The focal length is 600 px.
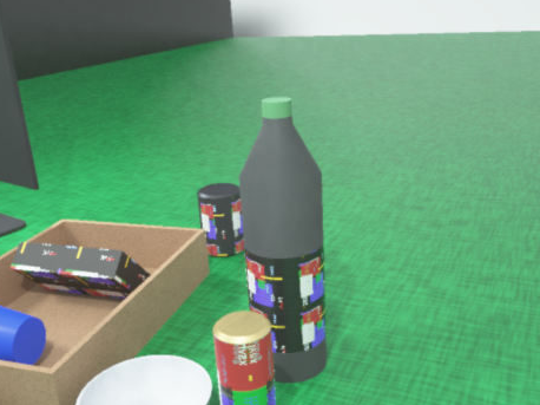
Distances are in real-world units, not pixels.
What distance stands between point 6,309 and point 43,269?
0.116m

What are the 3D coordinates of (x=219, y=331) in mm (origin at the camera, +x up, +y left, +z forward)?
(-115, 45, 533)

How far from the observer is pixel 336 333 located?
76.4 cm

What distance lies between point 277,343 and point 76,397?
0.725 ft

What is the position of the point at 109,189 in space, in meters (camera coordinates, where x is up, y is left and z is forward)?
(0.030, 0.375, 1.398)

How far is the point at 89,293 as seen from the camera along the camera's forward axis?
888mm

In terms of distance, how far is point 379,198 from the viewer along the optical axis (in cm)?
123.2

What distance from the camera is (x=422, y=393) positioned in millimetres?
642

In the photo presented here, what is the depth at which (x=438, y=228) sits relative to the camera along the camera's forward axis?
1069 mm

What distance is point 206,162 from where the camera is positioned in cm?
157.2

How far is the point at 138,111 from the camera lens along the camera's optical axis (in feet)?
7.601

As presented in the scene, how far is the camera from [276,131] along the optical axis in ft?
1.978

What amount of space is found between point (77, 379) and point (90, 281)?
0.711ft

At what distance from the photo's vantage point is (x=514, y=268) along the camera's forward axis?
907mm

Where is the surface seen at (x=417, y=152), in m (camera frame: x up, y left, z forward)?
(0.126, -0.379, 1.542)

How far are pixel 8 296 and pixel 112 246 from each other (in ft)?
0.579

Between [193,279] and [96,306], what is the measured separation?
14.6 cm
